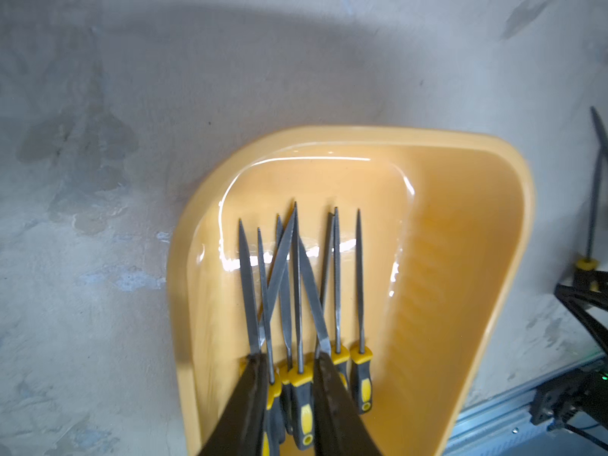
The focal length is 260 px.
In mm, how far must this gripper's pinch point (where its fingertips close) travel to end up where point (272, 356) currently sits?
101

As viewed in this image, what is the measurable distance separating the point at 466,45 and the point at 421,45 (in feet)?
0.108

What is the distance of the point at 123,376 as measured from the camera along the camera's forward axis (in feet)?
0.537

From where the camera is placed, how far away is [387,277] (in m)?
0.201

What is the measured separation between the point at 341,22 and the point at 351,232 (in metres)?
0.113

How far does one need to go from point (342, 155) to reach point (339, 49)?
0.169ft

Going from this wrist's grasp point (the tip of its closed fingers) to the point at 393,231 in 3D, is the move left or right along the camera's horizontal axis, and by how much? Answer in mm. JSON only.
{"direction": "right", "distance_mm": 68}

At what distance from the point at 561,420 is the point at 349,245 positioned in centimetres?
47.0

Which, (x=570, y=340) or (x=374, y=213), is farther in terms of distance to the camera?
(x=570, y=340)

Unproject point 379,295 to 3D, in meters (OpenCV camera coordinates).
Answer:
(0.059, 0.050, 0.205)

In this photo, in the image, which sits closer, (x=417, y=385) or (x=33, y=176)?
(x=33, y=176)

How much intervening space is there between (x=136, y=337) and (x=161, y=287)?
0.037 metres

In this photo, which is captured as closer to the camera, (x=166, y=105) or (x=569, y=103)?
(x=166, y=105)

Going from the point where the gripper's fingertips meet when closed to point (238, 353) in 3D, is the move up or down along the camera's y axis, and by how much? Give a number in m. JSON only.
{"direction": "down", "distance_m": 0.035}

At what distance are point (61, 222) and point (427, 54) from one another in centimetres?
21.7

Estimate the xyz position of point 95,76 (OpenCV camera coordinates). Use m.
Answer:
(-0.092, -0.063, 0.107)

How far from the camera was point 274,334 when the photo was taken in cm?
18.5

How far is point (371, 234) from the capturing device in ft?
0.595

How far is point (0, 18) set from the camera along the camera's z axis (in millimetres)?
92

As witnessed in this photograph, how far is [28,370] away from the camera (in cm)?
14.3

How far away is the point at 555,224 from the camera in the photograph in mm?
250

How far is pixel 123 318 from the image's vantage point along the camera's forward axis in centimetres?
15.0

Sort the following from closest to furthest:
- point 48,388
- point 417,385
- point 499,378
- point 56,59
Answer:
point 56,59, point 48,388, point 417,385, point 499,378

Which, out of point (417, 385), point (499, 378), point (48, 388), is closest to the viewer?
point (48, 388)

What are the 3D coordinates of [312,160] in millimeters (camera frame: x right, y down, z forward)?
(5, -37, 149)

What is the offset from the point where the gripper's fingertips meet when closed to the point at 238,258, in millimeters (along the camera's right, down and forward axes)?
(-37, -31, 59)

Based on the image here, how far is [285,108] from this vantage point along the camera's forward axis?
13.6 cm
